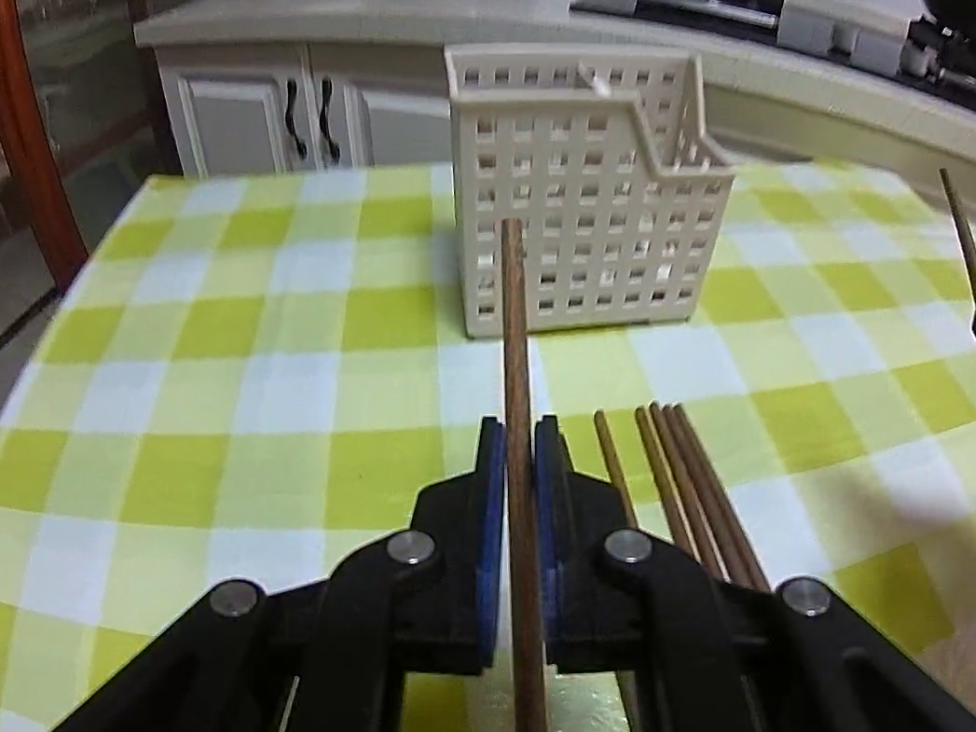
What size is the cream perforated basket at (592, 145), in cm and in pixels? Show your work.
Physical size ≈ 16.1 cm
Edges: (585, 46), (603, 324)
Size in the image = √((603 - 585)² + (324 - 46)²) = 279 px
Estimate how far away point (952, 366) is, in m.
0.32
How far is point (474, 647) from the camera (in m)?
0.06
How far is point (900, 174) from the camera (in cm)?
55.1
